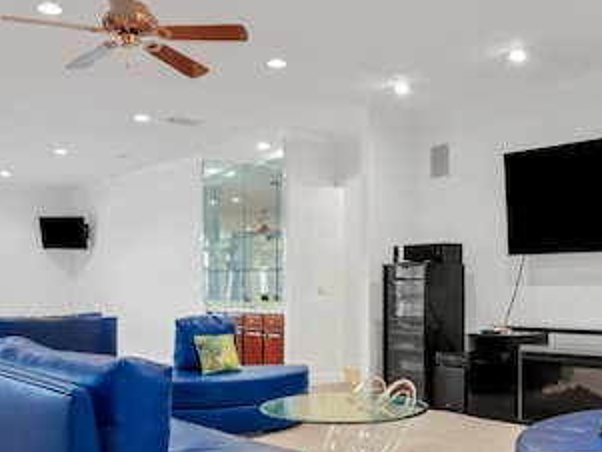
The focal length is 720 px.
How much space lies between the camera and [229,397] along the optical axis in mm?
5311

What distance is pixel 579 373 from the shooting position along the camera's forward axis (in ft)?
18.8

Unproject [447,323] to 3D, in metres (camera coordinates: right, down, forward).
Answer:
(1.39, 0.92, 6.79)

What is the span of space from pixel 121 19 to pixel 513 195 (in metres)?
4.20

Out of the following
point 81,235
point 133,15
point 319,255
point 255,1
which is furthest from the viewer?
point 81,235

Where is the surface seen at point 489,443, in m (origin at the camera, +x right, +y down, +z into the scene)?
(1.37, 1.58, 5.15)

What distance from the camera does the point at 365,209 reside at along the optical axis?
7.34 meters

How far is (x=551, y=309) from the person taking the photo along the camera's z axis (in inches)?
253

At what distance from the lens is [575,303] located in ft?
20.6

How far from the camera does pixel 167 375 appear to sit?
2.56 m

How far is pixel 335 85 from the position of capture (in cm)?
661

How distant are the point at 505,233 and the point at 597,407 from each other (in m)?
1.88

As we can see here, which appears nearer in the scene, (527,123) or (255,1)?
(255,1)

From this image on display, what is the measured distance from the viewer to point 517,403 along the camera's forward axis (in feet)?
19.6

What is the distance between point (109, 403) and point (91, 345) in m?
5.94

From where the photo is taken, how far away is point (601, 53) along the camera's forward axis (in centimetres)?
573

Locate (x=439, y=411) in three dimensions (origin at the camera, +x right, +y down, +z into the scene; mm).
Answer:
(1264, 1694, 6485)

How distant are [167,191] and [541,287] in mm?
6221

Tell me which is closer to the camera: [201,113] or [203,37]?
[203,37]

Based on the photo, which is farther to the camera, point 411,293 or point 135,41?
point 411,293

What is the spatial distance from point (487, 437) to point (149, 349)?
691cm

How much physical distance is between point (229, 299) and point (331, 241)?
1679mm

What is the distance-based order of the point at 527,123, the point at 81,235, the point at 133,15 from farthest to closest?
the point at 81,235 → the point at 527,123 → the point at 133,15
